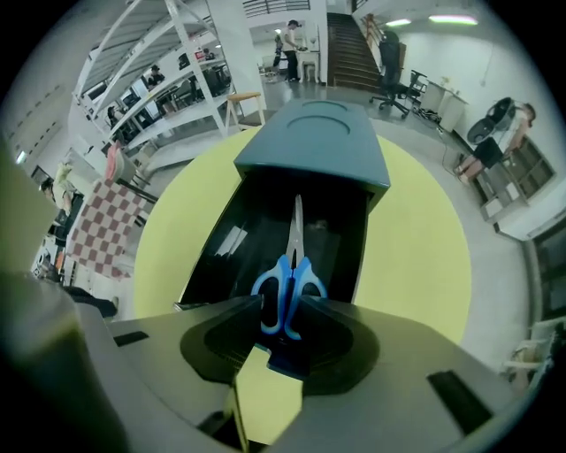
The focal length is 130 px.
Tell me the distance between pixel (x=175, y=218) and pixel (x=203, y=130). (Unit: meters) Format: JSON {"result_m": 2.1}
Say the depth of pixel (x=164, y=178). (Unit: meters) Format: JSON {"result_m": 1.4}
How far from pixel (x=172, y=157) is pixel (x=176, y=179) in meters? Format: JSON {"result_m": 1.8}
Estimate how far from the lens pixel (x=378, y=137) is. (Unit: meters) Format: JSON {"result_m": 0.2}
I need to know: is pixel (x=172, y=157) nearer the camera than pixel (x=175, y=218) is? Format: JSON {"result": false}
What distance separates pixel (x=164, y=178) from pixel (x=208, y=129) in meters? Format: JSON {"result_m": 0.9}
Pixel (x=203, y=130) and pixel (x=176, y=179): which is further from the camera? Format: JSON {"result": "pixel (x=203, y=130)"}
